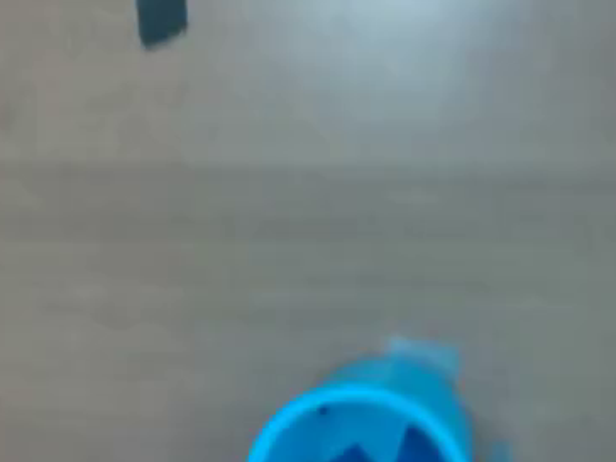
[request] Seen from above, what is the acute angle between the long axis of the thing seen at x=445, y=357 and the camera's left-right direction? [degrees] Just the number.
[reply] 19
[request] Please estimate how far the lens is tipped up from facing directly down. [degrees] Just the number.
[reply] 17
